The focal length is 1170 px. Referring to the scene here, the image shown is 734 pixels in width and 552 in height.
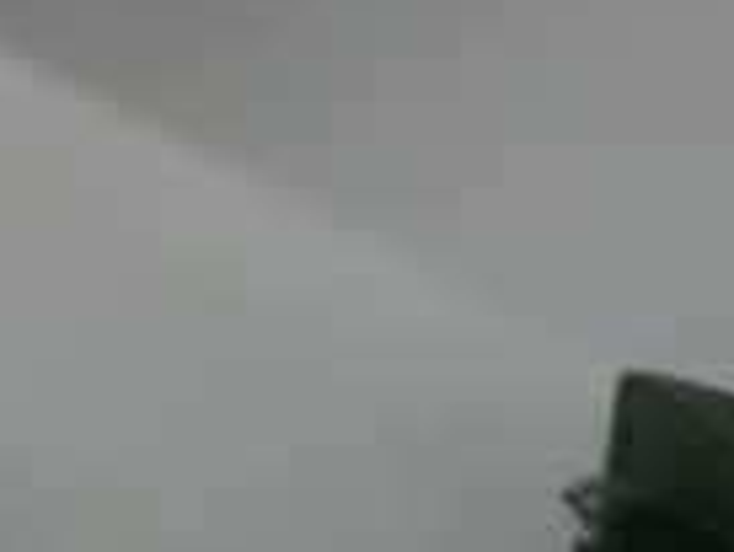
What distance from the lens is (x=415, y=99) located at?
19.5 cm

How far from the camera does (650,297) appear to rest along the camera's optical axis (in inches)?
6.87

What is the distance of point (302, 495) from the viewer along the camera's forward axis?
143mm

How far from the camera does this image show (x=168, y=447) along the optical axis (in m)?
0.144

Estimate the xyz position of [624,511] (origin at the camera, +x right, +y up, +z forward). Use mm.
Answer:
(20, -19, 99)

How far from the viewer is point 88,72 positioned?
0.188m

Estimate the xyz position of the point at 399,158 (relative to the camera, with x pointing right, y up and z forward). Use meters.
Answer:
(0.004, 0.018, 0.185)

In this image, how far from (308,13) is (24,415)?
0.094m

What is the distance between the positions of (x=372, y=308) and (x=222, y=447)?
31 mm

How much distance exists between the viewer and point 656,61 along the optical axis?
0.689 feet

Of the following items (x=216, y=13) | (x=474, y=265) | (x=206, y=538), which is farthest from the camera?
(x=216, y=13)

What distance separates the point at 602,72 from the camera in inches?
8.11

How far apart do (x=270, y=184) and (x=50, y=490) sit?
6.1cm

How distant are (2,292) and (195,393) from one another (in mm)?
31

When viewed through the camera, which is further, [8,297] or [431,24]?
[431,24]

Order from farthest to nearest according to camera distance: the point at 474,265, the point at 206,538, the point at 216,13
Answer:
the point at 216,13, the point at 474,265, the point at 206,538

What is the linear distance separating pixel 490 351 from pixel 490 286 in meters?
0.012

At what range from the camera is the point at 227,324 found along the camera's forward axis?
0.158m

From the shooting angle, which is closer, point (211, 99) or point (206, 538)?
point (206, 538)

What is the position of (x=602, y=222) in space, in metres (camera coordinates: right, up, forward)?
(0.033, 0.007, 0.183)

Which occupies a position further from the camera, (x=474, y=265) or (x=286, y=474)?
(x=474, y=265)

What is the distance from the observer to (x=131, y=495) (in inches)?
5.45
